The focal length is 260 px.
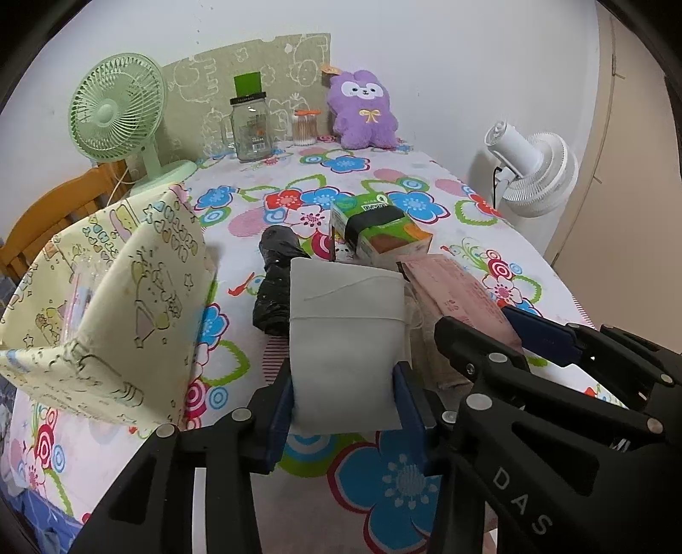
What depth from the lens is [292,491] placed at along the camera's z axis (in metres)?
0.112

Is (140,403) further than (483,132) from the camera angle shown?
No

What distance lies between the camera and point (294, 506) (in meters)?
0.106

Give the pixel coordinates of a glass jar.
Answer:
(252, 124)

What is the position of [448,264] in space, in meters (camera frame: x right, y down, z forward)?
(0.067, -0.021, 0.157)

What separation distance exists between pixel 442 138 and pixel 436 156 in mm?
59

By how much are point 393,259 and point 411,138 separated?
609 mm

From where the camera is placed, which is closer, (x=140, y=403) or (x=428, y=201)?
(x=140, y=403)

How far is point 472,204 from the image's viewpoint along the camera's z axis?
31.4cm

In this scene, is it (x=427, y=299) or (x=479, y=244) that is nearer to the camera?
(x=427, y=299)

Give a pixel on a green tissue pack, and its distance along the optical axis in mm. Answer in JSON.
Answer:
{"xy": [380, 230], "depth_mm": 185}

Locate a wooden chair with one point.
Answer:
(51, 217)

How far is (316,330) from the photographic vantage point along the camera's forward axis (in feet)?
0.374

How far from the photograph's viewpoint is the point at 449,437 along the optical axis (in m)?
0.062

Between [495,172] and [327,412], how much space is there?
2.377 ft

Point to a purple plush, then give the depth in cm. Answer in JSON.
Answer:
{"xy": [362, 113], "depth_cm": 42.7}

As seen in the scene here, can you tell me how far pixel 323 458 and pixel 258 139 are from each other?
0.507 m

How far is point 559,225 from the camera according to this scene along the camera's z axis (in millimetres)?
880

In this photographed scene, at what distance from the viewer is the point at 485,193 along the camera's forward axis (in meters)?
0.779

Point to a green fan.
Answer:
(117, 111)

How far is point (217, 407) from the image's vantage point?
0.144 metres

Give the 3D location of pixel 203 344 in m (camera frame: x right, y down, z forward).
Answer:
(-0.106, 0.035, 0.176)

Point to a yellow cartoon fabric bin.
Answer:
(115,307)
